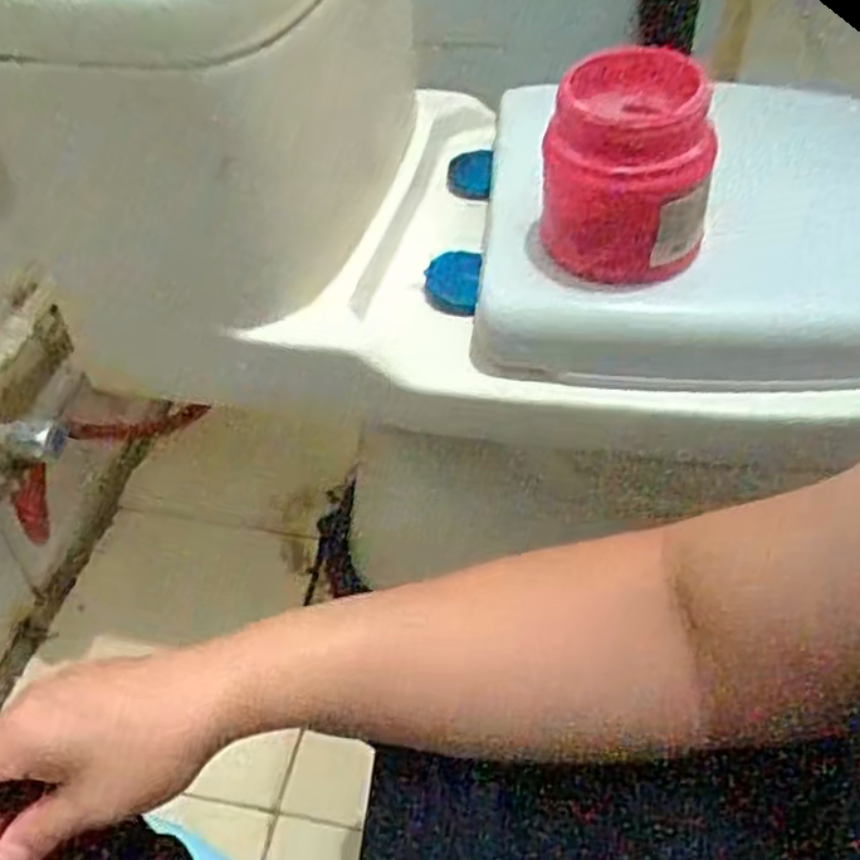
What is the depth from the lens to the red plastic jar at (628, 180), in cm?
54.8
